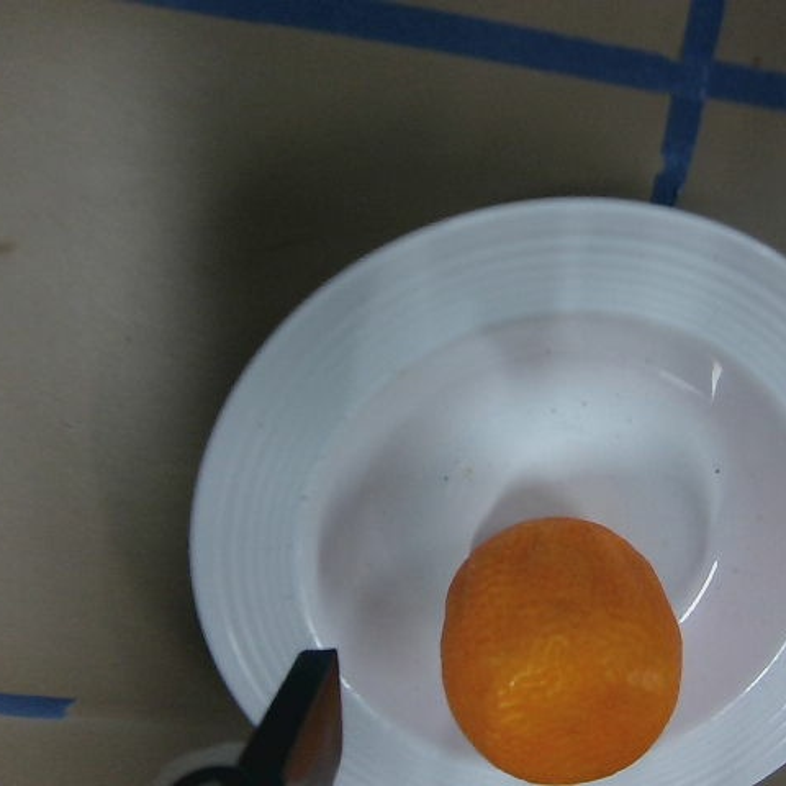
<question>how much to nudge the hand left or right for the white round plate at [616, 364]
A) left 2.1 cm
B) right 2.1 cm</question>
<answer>B</answer>
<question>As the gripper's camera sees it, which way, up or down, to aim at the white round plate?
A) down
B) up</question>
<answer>B</answer>
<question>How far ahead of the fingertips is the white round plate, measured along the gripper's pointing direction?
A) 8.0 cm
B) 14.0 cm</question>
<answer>A</answer>
